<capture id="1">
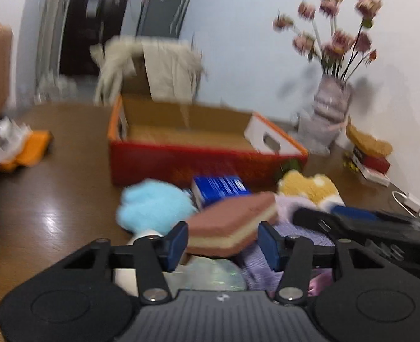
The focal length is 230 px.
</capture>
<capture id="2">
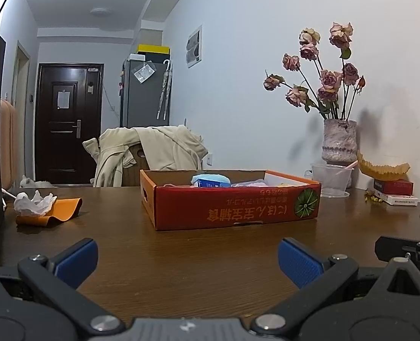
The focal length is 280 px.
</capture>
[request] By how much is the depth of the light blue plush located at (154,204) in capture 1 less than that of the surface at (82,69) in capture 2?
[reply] 404.9 centimetres
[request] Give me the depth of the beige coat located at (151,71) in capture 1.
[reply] 105.7 centimetres
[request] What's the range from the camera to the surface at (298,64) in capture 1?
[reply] 97.7 centimetres
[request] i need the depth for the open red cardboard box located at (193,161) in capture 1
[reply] 32.0 centimetres
